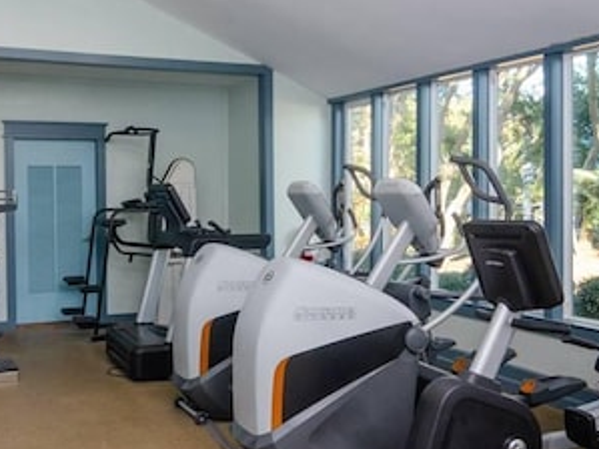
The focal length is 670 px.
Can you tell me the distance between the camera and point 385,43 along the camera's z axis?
484 centimetres

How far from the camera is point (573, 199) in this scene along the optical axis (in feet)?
14.4

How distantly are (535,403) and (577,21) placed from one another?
2.14 meters

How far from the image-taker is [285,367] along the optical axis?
9.42 feet

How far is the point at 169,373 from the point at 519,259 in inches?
115

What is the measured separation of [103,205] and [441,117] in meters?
3.54

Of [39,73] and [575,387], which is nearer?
[575,387]

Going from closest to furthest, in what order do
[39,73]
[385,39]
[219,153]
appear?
[385,39] → [39,73] → [219,153]

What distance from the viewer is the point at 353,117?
654cm

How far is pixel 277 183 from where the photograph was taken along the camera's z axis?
6.51 meters

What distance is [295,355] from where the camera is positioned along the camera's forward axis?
2890 mm

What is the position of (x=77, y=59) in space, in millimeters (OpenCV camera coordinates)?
(-1912, -1425, 5455)

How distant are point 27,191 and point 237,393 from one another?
4.35 meters

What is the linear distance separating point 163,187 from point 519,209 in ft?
9.43

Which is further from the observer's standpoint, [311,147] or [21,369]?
[311,147]

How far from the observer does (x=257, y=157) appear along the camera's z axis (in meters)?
6.63

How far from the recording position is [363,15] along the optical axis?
452 cm

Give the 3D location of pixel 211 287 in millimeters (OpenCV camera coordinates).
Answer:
(-534, 374, 3953)

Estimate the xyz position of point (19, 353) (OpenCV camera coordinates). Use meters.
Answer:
(-2.38, 1.10, 5.40)

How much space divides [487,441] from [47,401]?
280 cm

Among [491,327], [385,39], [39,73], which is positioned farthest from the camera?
[39,73]

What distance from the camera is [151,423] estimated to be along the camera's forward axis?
3.83 m

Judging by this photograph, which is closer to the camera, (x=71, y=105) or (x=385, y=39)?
(x=385, y=39)
